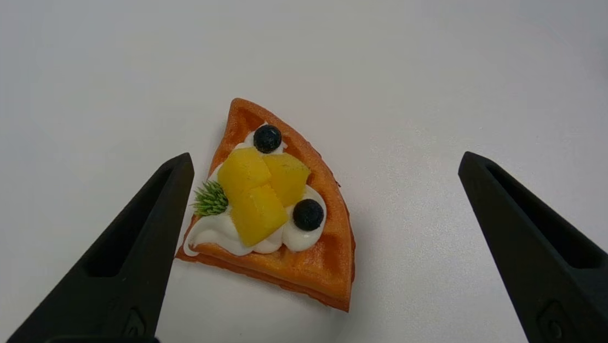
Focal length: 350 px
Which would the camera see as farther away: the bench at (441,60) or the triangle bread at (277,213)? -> My answer is the bench.
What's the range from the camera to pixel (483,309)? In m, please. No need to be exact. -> Roughly 0.18 m from the viewpoint.
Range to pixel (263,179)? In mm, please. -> About 148 mm.
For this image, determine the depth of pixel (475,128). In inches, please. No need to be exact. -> Depth: 8 in.
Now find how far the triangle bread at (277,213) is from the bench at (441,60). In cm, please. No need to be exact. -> Around 15 cm.
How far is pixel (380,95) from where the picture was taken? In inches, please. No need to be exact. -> Around 8 in.
